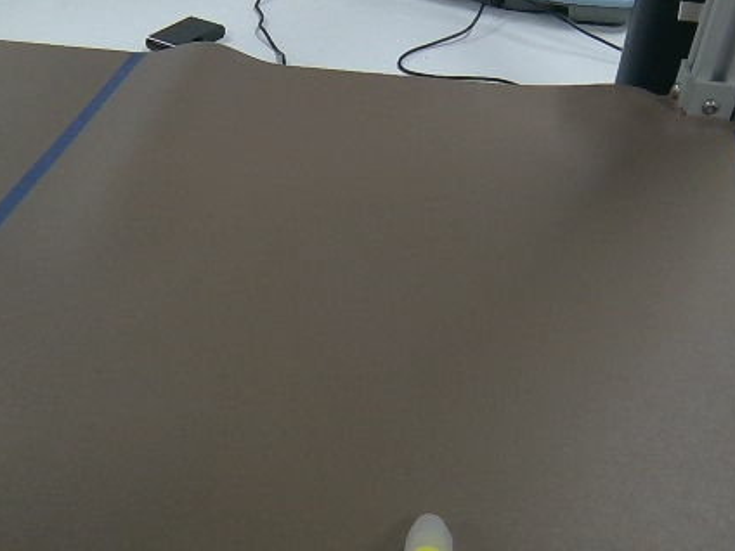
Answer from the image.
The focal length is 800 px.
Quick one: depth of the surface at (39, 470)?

~11.5 inches

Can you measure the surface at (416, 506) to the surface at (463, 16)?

~29.9 inches

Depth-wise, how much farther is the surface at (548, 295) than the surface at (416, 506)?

~3.7 inches

